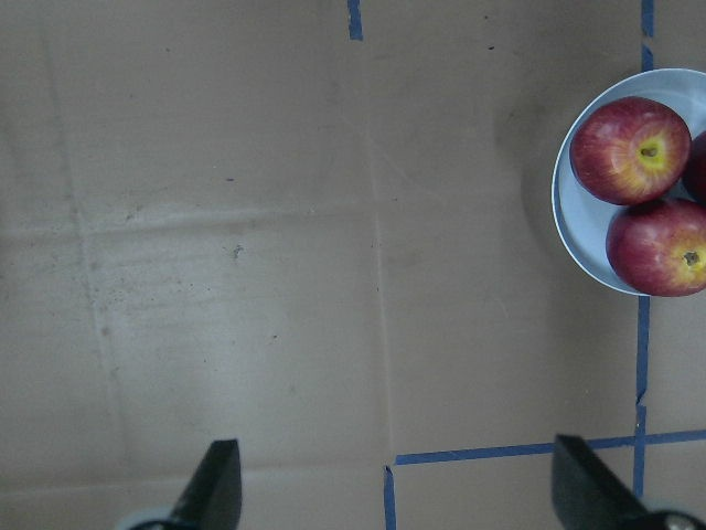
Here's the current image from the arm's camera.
- Depth to the surface at (x=500, y=405), please.
- approx. 46.4 cm
- Under 30 cm from the camera, the surface at (x=99, y=456)?
- nope
- Given 17 cm, is the surface at (x=66, y=67) nearer the camera than that?
- nope
- distance camera the surface at (x=198, y=437)
- approx. 46.6 cm
- How much is the distance from the surface at (x=66, y=67) to the surface at (x=556, y=71)?
- approx. 39.7 cm
